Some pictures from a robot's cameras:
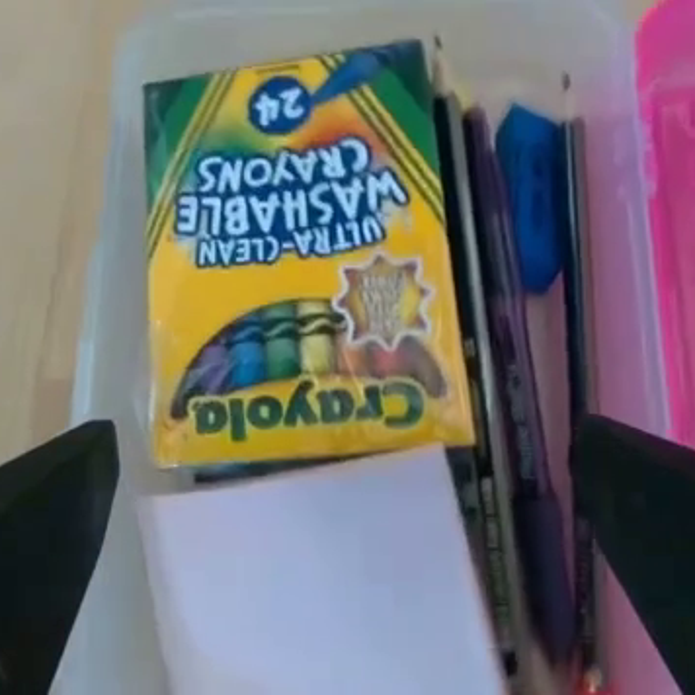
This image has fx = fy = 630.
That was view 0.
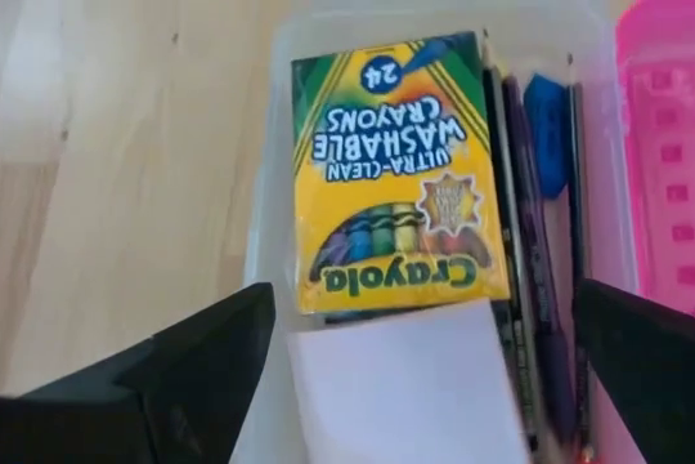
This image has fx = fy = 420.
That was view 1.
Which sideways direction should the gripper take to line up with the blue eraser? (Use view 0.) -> Right
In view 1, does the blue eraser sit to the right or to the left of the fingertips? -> Right
